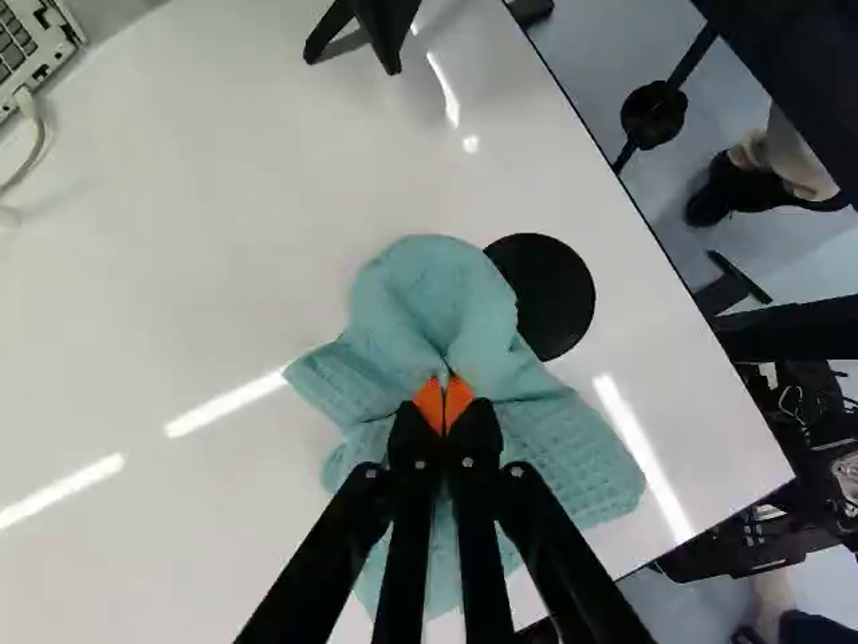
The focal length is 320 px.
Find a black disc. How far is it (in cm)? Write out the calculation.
Pixel: (547, 299)
Endpoints: (524, 233), (573, 347)
Apparent size = sqrt((573 - 524)**2 + (347 - 233)**2) = 124 px
Real size ~ 8.5 cm
Distance = focal length * real size / apparent size = 320 * 8.5 / 124 = 21.9 cm
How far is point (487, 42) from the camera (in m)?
0.241
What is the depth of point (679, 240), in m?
0.980
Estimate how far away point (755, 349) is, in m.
0.499
